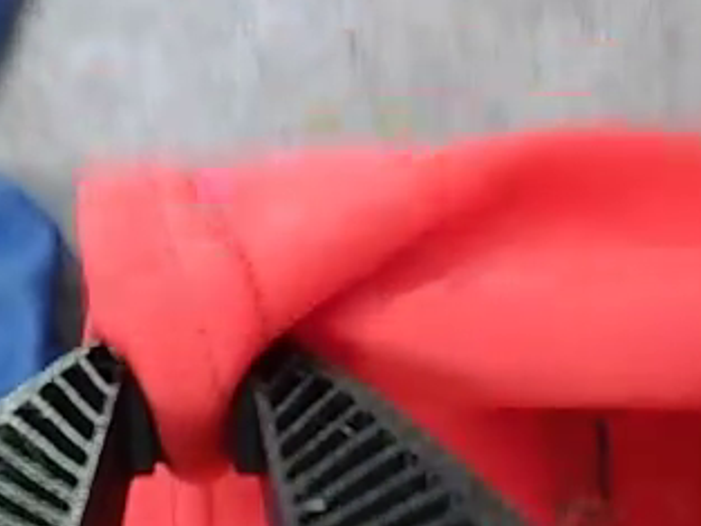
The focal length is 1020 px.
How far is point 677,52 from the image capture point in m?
0.218

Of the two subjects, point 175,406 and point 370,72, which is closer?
point 175,406

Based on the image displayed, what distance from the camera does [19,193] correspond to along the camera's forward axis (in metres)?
0.202

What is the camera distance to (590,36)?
0.722ft

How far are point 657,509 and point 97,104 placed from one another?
0.452ft

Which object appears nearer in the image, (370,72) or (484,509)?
(484,509)

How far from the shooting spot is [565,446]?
0.615 feet

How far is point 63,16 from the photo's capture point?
229 millimetres

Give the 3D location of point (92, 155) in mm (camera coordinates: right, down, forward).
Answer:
(-57, -23, 219)

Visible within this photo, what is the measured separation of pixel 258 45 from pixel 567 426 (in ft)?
0.337

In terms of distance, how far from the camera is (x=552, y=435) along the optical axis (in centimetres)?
18.7

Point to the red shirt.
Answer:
(628,238)

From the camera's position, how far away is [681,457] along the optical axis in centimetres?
18.9

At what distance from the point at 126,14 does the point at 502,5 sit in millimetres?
85

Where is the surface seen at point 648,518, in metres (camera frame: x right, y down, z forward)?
(0.050, 0.043, 0.187)

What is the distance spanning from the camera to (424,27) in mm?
223

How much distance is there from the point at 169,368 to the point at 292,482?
0.028m
